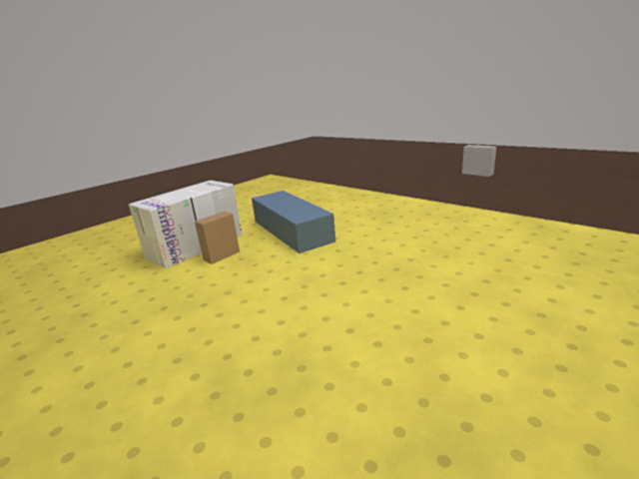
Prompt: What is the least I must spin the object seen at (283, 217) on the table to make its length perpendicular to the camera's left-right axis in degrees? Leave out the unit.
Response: 28

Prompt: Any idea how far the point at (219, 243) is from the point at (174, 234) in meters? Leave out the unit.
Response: 0.06

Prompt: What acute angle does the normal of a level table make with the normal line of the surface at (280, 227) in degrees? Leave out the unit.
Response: 90

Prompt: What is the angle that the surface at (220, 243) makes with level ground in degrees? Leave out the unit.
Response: 90

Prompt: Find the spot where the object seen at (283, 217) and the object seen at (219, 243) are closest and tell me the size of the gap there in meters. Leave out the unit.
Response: 0.06

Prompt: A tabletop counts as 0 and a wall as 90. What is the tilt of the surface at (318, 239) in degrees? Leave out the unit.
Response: 90

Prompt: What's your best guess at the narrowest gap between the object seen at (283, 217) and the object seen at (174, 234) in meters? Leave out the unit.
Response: 0.04

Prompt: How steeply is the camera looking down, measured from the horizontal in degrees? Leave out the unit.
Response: 23

